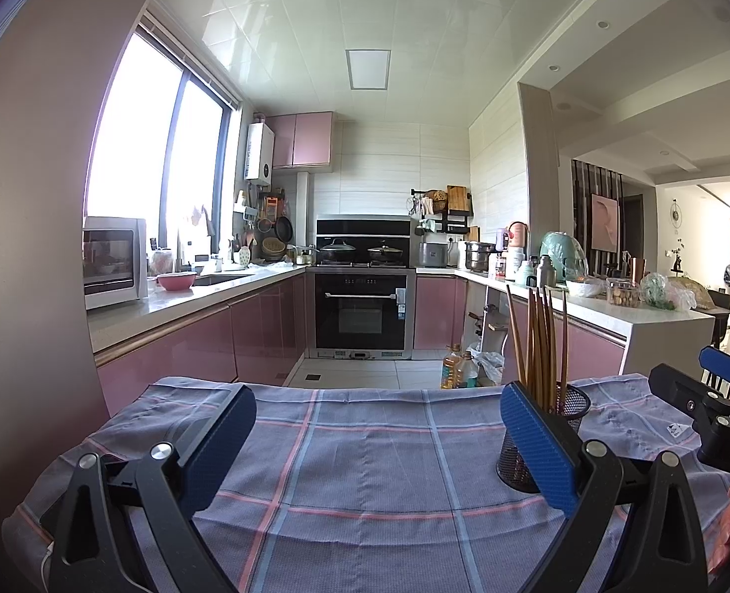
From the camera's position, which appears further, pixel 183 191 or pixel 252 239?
pixel 252 239

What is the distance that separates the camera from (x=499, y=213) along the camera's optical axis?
2.207 metres

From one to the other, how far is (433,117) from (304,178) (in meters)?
1.425

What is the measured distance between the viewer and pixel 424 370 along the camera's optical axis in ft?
7.696

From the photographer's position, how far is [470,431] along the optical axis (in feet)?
1.169

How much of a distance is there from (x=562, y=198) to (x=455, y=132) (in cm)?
150.1

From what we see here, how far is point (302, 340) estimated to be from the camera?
2.483 metres

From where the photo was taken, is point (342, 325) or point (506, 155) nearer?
point (506, 155)

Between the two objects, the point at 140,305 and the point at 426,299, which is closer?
the point at 140,305

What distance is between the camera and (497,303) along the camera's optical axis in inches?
67.88

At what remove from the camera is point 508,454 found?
0.260m

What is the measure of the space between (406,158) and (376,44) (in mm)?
1465

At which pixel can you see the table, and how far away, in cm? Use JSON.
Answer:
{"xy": [375, 450], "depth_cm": 32.6}

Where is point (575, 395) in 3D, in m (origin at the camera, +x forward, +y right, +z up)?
(0.256, 0.222, -0.105)

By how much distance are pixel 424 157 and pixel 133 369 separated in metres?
3.026

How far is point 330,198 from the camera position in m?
2.935

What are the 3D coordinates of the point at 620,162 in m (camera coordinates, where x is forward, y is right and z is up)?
(2.599, 3.268, 1.757)

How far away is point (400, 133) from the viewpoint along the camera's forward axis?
2.816 meters
